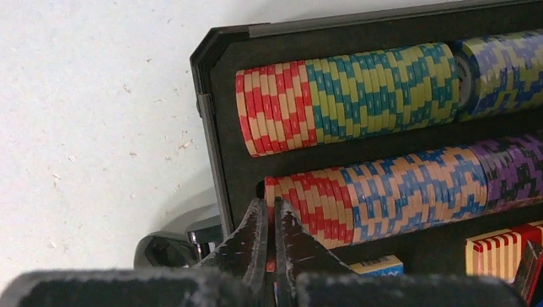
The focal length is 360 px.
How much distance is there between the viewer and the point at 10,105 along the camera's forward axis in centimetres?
19.4

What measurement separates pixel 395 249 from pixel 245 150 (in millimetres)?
93

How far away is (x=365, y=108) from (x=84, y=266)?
0.185 metres

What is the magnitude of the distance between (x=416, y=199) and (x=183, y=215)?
13.3 cm

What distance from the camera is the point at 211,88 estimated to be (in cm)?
16.0

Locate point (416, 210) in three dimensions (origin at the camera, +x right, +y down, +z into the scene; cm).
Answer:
(6.6, 2.6, 16.4)

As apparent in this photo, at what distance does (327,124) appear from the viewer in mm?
155

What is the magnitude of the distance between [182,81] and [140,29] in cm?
3.5

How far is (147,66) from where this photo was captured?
202 mm

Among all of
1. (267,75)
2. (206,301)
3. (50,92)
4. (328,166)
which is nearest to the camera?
(206,301)

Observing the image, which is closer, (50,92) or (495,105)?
(495,105)

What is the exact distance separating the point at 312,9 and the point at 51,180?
177 millimetres

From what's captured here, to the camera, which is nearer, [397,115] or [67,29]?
[397,115]

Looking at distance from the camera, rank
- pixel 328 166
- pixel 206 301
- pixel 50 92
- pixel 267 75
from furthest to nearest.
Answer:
pixel 50 92 > pixel 328 166 > pixel 267 75 > pixel 206 301

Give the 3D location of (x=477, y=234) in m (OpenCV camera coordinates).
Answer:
(0.112, 0.044, 0.194)

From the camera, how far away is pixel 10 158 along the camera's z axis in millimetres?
199

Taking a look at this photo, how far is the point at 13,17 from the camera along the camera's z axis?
188 millimetres

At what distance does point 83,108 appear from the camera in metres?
0.200

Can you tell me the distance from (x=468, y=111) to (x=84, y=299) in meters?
0.180

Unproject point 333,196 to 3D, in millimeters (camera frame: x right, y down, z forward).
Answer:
(28, 19, 161)

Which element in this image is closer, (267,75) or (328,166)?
(267,75)

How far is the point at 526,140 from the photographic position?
7.07 inches

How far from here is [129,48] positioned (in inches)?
7.82
